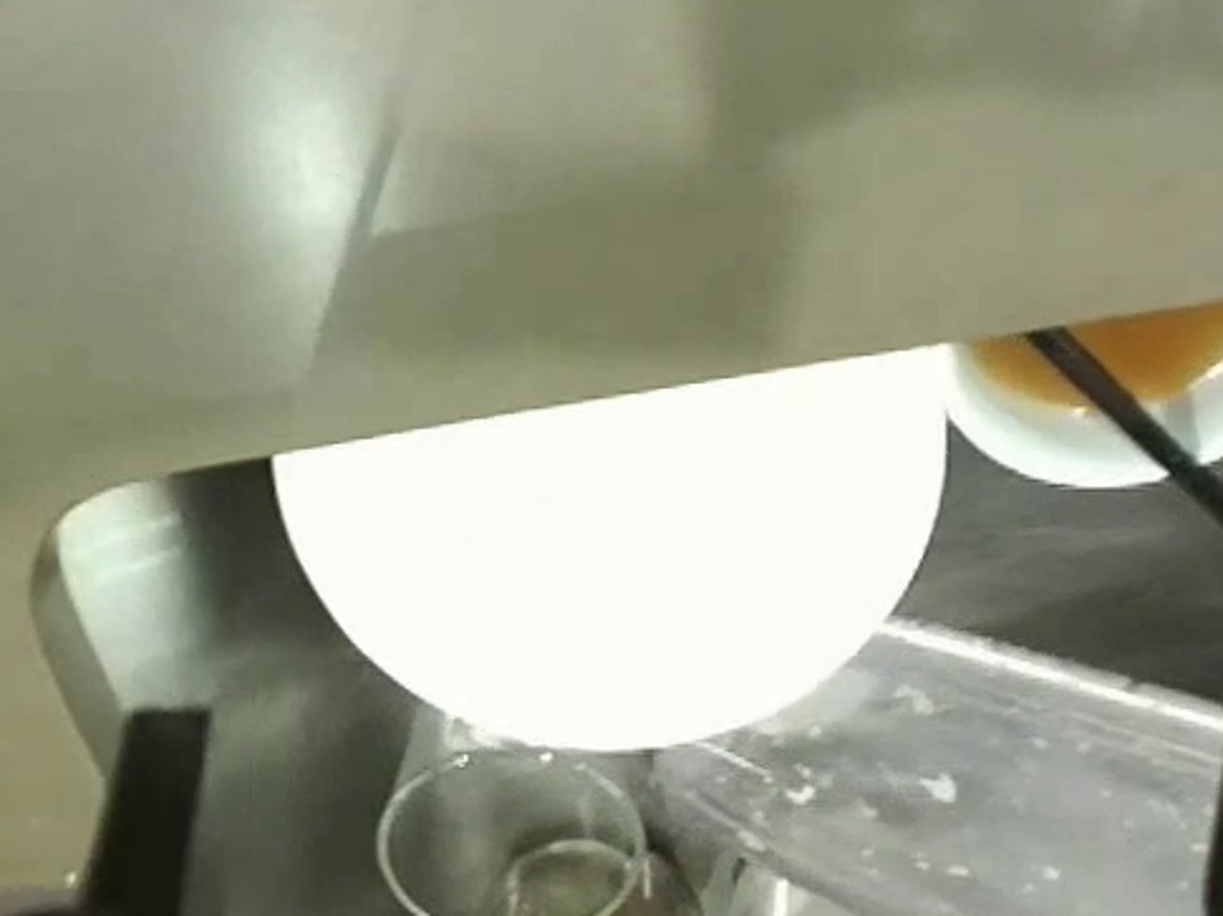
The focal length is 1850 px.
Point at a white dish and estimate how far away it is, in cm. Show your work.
Location: (603, 566)
Edges: (338, 621), (932, 522)
Span in the image = √((932 − 338)² + (621 − 522)²) = 602 px
Physical span ≈ 15.0 cm
Distance from the camera = focal length × physical span ÷ span in the image = 1850 × 15.0 ÷ 602 = 46.1 cm
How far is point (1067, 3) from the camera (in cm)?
26.4
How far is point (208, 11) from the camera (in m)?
0.281
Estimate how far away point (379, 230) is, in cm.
29.8
